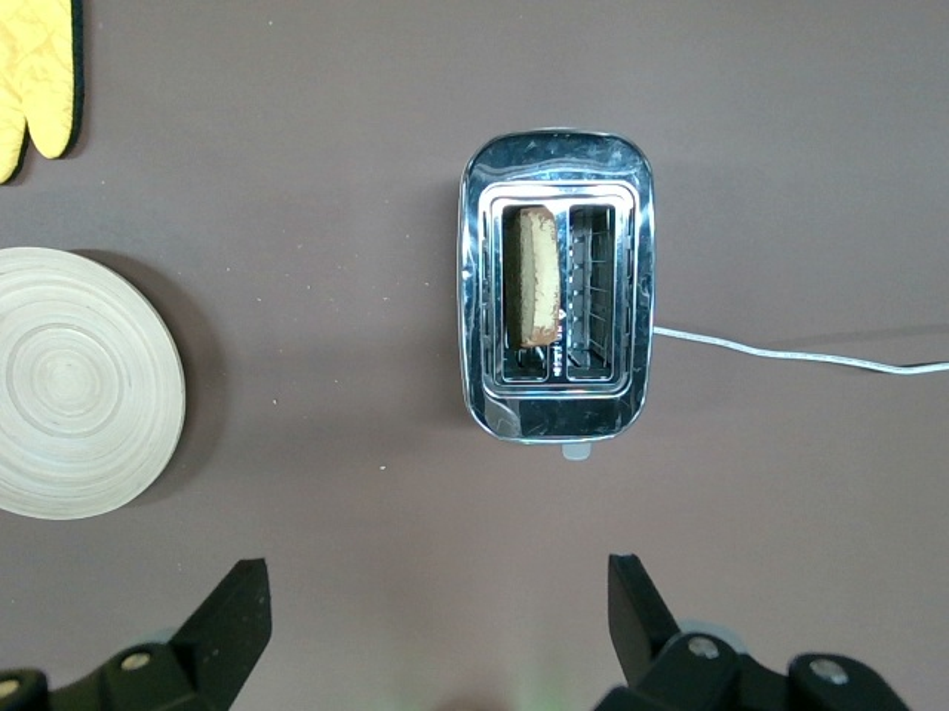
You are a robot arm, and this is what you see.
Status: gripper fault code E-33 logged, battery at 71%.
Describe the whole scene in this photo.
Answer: A shiny metal toaster with one slice of bread in its left slot sits on a plain grey-brown surface, with a light cord running off to the right. A pale round plate with rings and part of a yellow mitt with dark trim are at the left. Two black gripper fingers reach in from the bottom edge.
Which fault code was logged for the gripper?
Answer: E-33
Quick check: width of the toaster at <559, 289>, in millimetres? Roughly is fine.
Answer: About 153 millimetres.
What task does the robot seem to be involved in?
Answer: Toasting bread
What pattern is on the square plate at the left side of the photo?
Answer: The plate is round rather than square, and it has a pattern of concentric rings.
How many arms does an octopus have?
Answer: Eight
